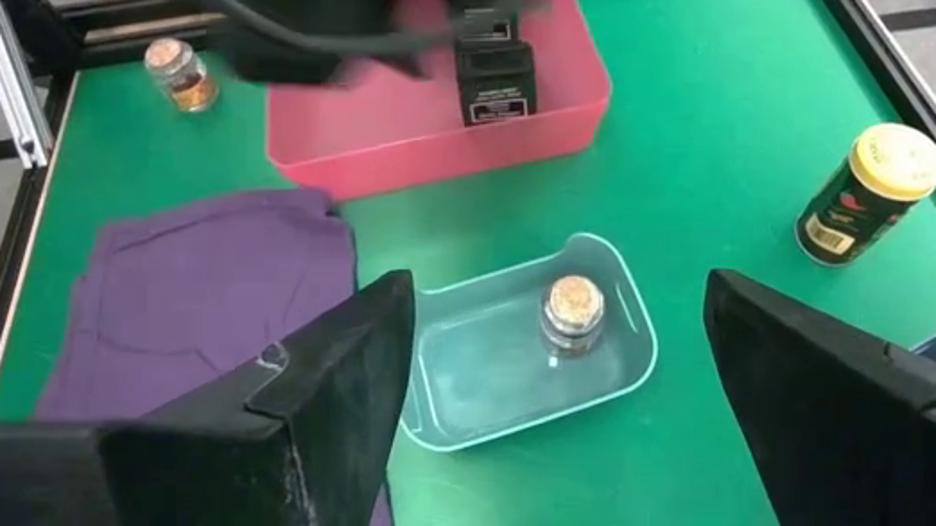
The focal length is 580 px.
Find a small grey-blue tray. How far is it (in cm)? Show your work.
Position in the image: (495, 386)
Endpoints: (489, 274), (544, 422)
Span in pixels = √((544 - 489)² + (422 - 274)²) = 158 px
True span ≈ 10.2 cm
Distance = focal length · true span / span in pixels = 580 · 10.2 / 158 = 37.4 cm
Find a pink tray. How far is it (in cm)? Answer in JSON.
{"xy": [397, 115], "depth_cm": 51.0}
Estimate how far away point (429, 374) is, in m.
0.391
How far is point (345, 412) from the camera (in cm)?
7.0
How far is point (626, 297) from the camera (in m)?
0.369
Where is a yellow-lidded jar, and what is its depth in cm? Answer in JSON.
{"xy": [890, 171], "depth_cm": 34.0}
